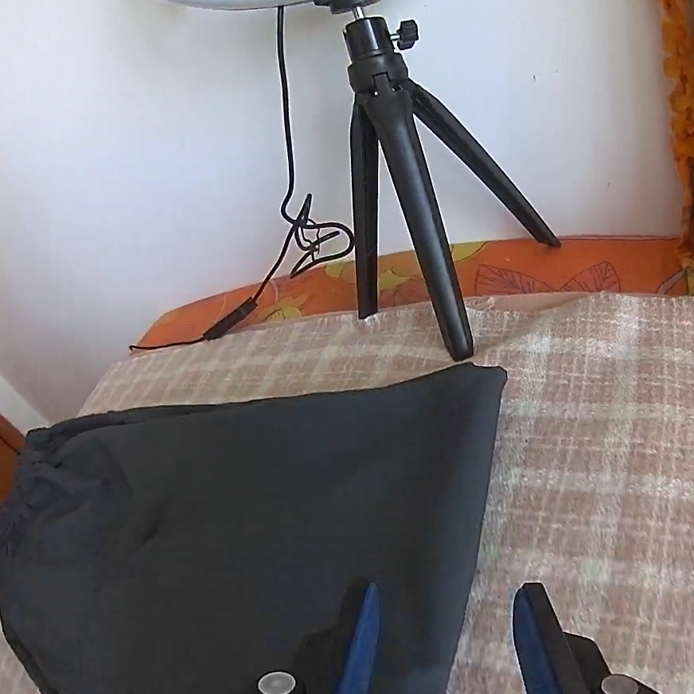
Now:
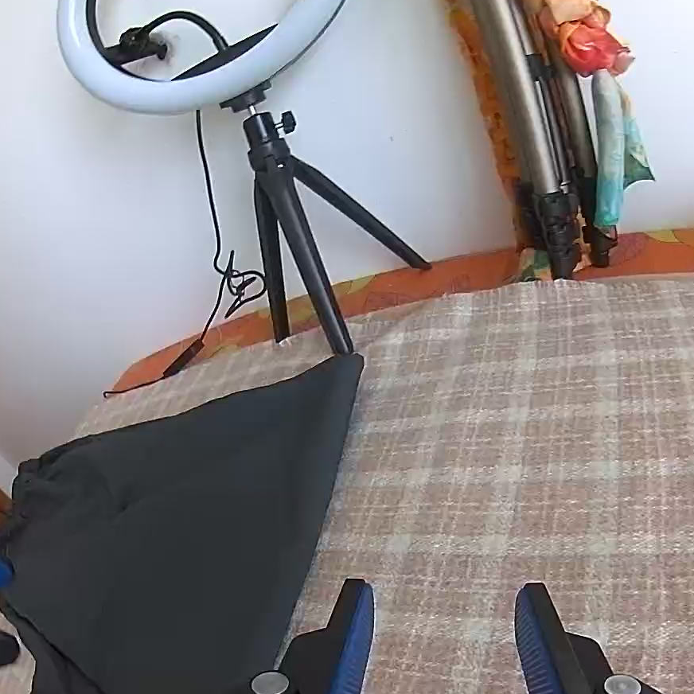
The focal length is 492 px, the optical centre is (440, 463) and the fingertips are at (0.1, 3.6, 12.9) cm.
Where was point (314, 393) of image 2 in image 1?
[441, 416]
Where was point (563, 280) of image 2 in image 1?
out of view
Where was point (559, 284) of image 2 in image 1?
out of view
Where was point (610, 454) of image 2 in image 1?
out of view
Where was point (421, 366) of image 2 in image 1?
[578, 392]
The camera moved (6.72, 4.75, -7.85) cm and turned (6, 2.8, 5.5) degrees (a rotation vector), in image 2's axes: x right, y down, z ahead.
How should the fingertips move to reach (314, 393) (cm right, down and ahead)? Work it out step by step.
Same point in image 1: (441, 416)
Lens distortion: small
With the camera's turn undone = (441, 416) rotated by (-6, -2.8, -5.5) degrees = (415, 469)
Parallax in x = 415 - 314 = 101 px
Pixels from centre = 415 - 440 = -25 px
Depth = (focal length · move right - pixels from centre · move ahead) / parallax = (492 · 6.72 - (-25) · (-7.85)) / 101 = (3306.24 - 196.25) / 101 = 3109.99 / 101 = 30.8 cm
Right of the camera ≈ -8.2 cm
Down from the camera ≈ -4.5 cm
Offset = (right, down, depth) - fingertips = (-8.2, -4.5, 30.8) - (0.1, 3.6, 12.9) = (-8.3, -8.1, 17.9) cm
Between the fingers? no
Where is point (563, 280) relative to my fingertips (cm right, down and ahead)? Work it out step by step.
Same point in image 1: out of view, so can't triangulate
Estimated depth ≈ 31.1 cm
Right of the camera ≈ 8.3 cm
Down from the camera ≈ -12.5 cm
Offset = (right, down, depth) - fingertips = (8.3, -12.5, 31.1) - (0.1, 3.6, 12.9) = (8.2, -16.1, 18.2) cm
Between the fingers? no
